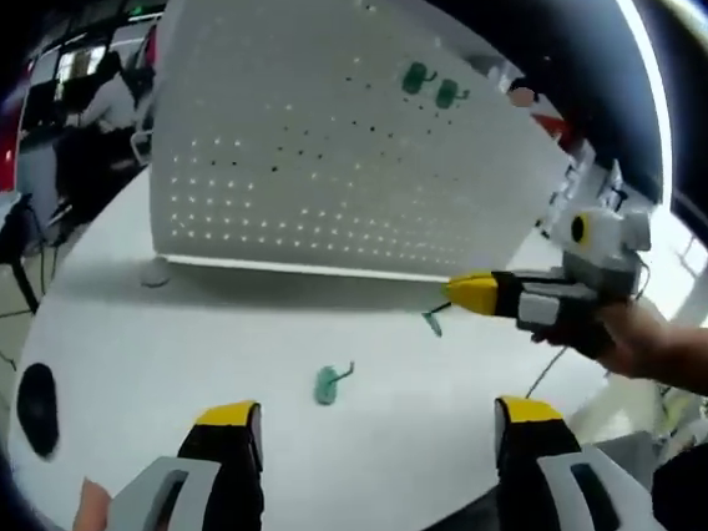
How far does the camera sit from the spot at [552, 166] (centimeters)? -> 40.9 centimeters
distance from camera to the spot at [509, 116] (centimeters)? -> 32.1 centimeters
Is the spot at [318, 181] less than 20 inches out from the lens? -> yes
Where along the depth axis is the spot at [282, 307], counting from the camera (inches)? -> 13.4 inches
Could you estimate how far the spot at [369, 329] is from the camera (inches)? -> 14.1 inches
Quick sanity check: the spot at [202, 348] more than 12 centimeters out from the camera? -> yes
